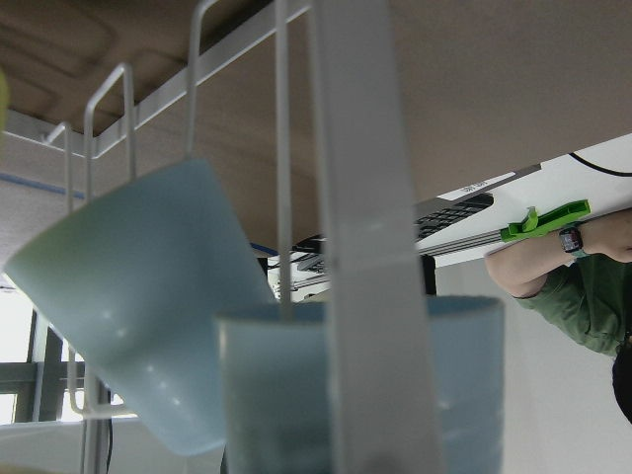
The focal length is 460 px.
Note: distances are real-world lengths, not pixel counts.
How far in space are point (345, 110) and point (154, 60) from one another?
18.0 centimetres

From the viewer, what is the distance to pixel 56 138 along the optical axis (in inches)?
10.02

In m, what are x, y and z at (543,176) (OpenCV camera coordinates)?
(0.313, -0.082, 0.630)

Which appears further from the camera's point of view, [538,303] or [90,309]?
[538,303]

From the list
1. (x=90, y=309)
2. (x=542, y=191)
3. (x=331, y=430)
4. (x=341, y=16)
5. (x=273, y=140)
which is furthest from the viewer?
(x=542, y=191)

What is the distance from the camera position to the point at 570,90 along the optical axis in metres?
0.258

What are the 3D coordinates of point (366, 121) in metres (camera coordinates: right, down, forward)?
(0.007, -0.016, 0.064)

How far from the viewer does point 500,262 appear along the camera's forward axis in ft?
3.266

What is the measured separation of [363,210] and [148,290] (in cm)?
8.9

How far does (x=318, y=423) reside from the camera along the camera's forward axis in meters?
0.091

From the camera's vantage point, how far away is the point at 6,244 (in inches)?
17.42

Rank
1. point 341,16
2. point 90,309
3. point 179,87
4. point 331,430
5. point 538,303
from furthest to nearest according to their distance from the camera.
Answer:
1. point 538,303
2. point 179,87
3. point 90,309
4. point 331,430
5. point 341,16

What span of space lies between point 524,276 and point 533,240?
0.296ft

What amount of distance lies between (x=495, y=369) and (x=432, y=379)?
5.6cm

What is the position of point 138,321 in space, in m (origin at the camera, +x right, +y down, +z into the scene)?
(-0.051, 0.025, 0.130)

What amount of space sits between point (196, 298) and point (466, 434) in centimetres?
8.1

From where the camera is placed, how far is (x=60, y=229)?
12.4cm

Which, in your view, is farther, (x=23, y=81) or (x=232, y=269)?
(x=23, y=81)

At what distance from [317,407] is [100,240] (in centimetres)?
7.6

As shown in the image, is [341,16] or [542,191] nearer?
[341,16]

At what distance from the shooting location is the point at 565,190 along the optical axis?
2.249ft

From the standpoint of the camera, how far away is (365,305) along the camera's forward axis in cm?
6.1

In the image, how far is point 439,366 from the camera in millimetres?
100
